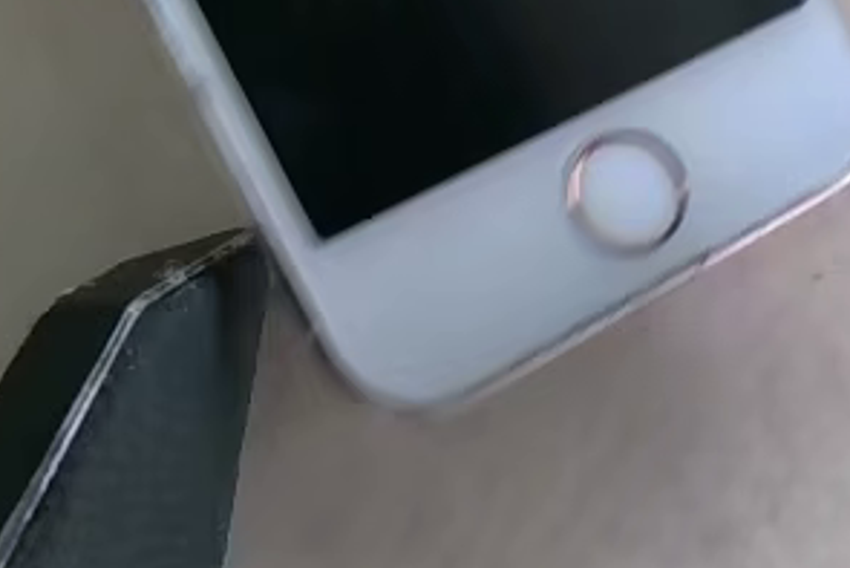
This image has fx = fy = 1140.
To tow the home button at x=629, y=194 closer to the centre of the photo, which side of it should the rope be tied to, left or right?
left
If the home button at x=629, y=194 were nudged toward the picture's centre line, which way would it travel, left or right?
left
Reading the image line by line, starting at the top like a page of text, which of the home button at x=629, y=194 or the white smartphone comes later?
the home button
